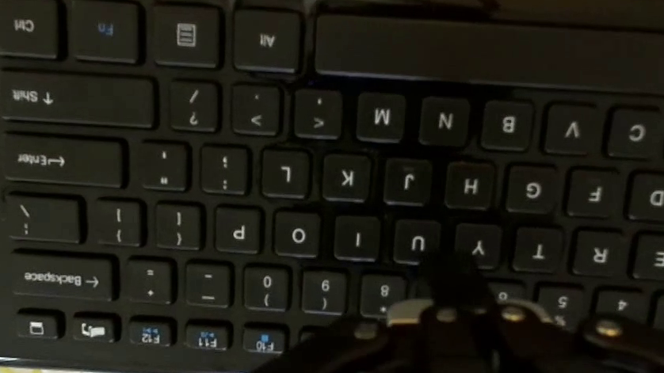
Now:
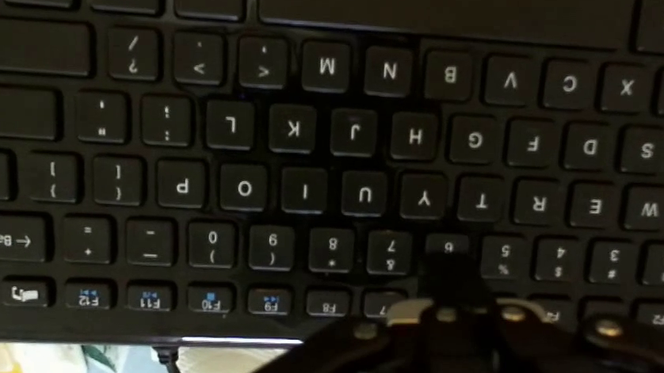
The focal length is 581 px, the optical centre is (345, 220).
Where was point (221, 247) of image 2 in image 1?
[275, 291]
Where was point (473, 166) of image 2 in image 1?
[531, 216]
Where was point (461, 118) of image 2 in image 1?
[519, 168]
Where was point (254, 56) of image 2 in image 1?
[310, 108]
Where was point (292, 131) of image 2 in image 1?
[346, 180]
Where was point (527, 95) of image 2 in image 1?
[590, 144]
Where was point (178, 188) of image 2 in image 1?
[235, 234]
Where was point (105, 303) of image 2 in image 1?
[166, 341]
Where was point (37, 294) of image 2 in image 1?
[104, 330]
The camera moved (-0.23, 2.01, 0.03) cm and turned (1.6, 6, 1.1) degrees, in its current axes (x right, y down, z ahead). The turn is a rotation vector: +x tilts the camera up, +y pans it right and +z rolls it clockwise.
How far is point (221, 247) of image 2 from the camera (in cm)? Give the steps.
In image 1: (275, 291)
Lens distortion: small
Corrected for the turn = (275, 291) rotated by (-1.6, -6, -1.1) degrees = (213, 311)
Shift in y = 311 - 247 = 64 px
Pixels from centre = 311 - 220 = 91 px
Depth = (focal length × move down - pixels from centre × move ahead) / shift = (581 × 2.01 - 91 × 0.03) / 64 = (1167.81 - 2.73) / 64 = 1165.08 / 64 = 18.2 cm
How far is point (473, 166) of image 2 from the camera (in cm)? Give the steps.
In image 1: (531, 216)
Lens distortion: small
Corrected for the turn = (531, 216) rotated by (-1.6, -6, -1.1) degrees = (466, 229)
Shift in y = 229 - 166 = 63 px
Pixels from centre = 229 - 220 = 9 px
Depth = (focal length × move down - pixels from centre × move ahead) / shift = (581 × 2.01 - 9 × 0.03) / 63 = (1167.81 - 0.27) / 63 = 1167.54 / 63 = 18.5 cm
